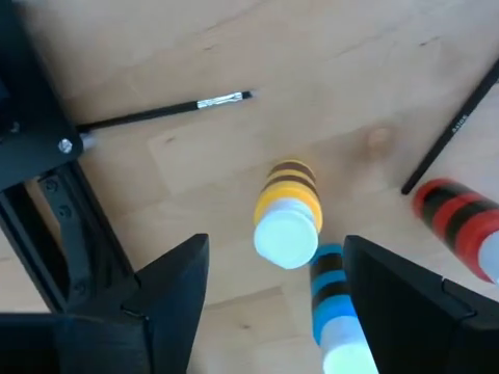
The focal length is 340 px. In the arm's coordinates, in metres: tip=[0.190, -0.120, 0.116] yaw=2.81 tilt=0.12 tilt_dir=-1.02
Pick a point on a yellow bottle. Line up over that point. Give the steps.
Yellow bottle: at (287, 213)
Going straight down, the gripper lands at: (276, 213)
Error right in the image ≈ 0.004 m
Error up in the image ≈ 0.000 m
Image right, in the arm's axes = (cos(yaw), sin(yaw)) = (cos(2.81), sin(2.81)) = (-0.946, 0.326)
Image up, in the arm's axes = (-sin(yaw), cos(yaw)) = (-0.326, -0.946)
Move = error right × image right + error up × image up = 0.004 × (-0.946, 0.326) + 0.000 × (-0.326, -0.946) = (-0.004, 0.001) m
Goal = tip + move = (0.190, -0.120) + (-0.004, 0.001) = (0.186, -0.119) m
Length of the move = √((-0.004)² + 0.001²) = 0.004 m
Already lined up (within 0.02 m)? 0.004 < 0.02, so yes
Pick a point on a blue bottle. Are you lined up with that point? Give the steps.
Blue bottle: at (333, 301)
Going straight down, the gripper lands at: (276, 213)
Error right in the image ≈ 0.031 m
Error up in the image ≈ -0.059 m
Image right, in the arm's axes = (cos(yaw), sin(yaw)) = (cos(2.81), sin(2.81)) = (-0.946, 0.326)
Image up, in the arm's axes = (-sin(yaw), cos(yaw)) = (-0.326, -0.946)
Move = error right × image right + error up × image up = 0.031 × (-0.946, 0.326) + (-0.059) × (-0.326, -0.946) = (-0.010, 0.066) m
Goal = tip + move = (0.190, -0.120) + (-0.010, 0.066) = (0.180, -0.054) m
Length of the move = √((-0.010)² + 0.066²) = 0.067 m
Lined up (within 0.02 m)? 0.067 ≥ 0.02, so no
